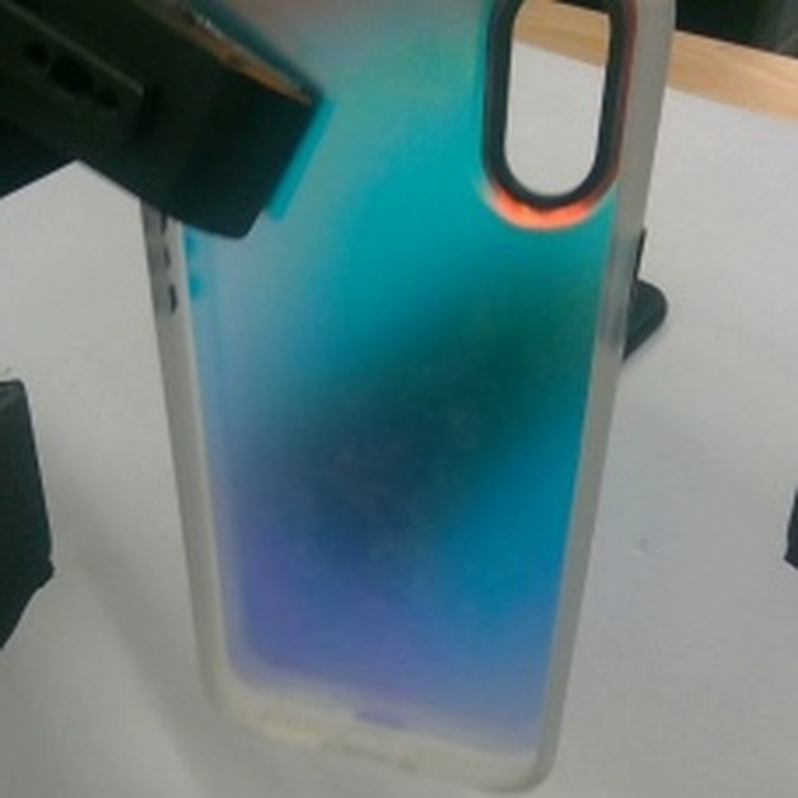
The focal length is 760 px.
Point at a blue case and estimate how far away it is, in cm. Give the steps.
Location: (393, 435)
Opposite edges: (163, 337), (610, 398)
Apparent size = sqrt((610 - 163)^2 + (398 - 337)^2) = 451 px
Actual size ≈ 7.4 cm
Depth = focal length * actual size / apparent size = 760 * 7.4 / 451 = 12.5 cm
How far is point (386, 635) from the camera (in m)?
0.147
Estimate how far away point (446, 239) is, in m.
0.111
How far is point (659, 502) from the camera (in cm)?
24.9
